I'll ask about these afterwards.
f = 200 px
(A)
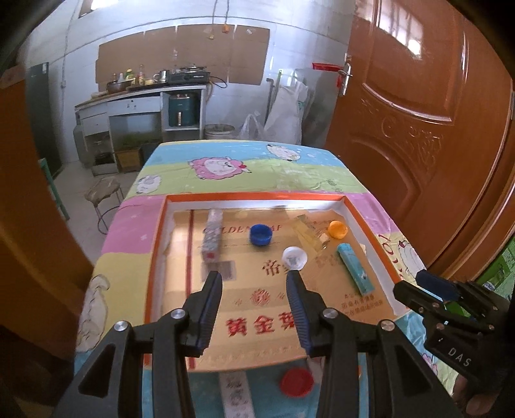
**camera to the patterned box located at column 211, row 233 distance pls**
I'd say 9.3 inches.

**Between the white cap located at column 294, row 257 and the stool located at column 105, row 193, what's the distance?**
The distance is about 44.5 inches.

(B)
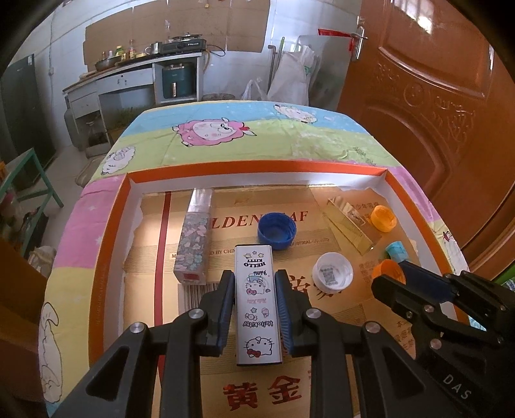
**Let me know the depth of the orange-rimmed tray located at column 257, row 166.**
I'd estimate 7.1 inches.

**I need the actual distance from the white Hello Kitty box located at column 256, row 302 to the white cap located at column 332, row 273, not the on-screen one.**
I get 2.5 inches.

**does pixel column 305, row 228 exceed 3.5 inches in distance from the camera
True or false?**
true

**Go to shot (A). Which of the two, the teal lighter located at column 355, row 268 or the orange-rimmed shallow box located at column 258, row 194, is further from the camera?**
It's the orange-rimmed shallow box.

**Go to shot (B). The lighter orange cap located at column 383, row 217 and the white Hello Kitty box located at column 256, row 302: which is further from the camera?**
The lighter orange cap is more distant.

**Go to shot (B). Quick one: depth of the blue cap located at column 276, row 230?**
Roughly 6.3 inches.

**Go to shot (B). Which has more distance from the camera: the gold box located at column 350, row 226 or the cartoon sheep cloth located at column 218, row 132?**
The cartoon sheep cloth, it's more distant.

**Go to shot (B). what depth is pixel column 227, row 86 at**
The camera is 57.8 inches from pixel column 227, row 86.

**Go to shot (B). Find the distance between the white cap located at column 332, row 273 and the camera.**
Close to 5.3 inches.

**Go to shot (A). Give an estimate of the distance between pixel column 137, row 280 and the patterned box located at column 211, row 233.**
Close to 4.3 inches.

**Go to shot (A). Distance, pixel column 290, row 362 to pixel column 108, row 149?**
79.6 inches

